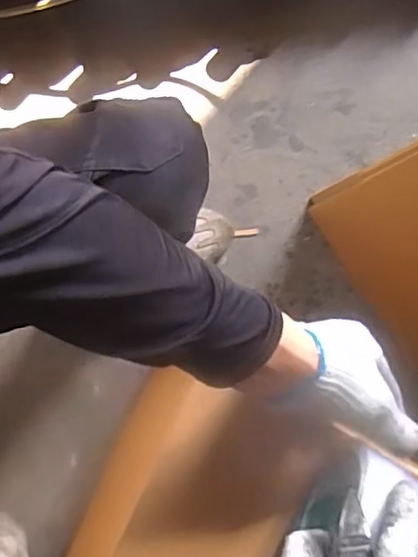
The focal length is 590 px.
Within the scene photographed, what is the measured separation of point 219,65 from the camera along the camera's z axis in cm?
92.9

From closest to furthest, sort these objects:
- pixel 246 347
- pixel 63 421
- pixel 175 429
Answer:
pixel 246 347 < pixel 175 429 < pixel 63 421

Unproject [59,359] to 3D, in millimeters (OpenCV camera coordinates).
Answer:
(-218, 111, 880)

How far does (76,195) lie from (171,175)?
0.11 meters

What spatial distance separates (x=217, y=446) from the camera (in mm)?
555

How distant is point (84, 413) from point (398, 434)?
506 millimetres

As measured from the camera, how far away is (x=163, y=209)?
0.42 meters

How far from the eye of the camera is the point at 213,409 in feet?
1.83

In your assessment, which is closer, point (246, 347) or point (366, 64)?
point (246, 347)

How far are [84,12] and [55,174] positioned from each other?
674 mm

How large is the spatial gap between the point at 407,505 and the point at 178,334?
7.65 inches

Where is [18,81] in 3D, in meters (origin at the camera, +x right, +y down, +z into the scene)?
(-0.322, -0.330, 0.931)

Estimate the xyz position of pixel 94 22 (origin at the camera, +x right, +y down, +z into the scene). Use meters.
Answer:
(-0.181, -0.406, 0.872)

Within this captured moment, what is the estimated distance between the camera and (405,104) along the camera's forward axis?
0.96 metres

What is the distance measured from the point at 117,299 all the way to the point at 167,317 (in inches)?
1.50

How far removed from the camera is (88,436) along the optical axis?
882mm

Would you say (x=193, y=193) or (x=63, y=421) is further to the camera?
(x=63, y=421)

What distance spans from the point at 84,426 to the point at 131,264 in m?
0.60

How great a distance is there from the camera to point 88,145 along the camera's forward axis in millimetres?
392

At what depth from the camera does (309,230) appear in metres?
0.94

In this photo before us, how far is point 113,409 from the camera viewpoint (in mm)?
886

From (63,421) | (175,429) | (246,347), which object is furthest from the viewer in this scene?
(63,421)

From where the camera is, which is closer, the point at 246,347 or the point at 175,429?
the point at 246,347
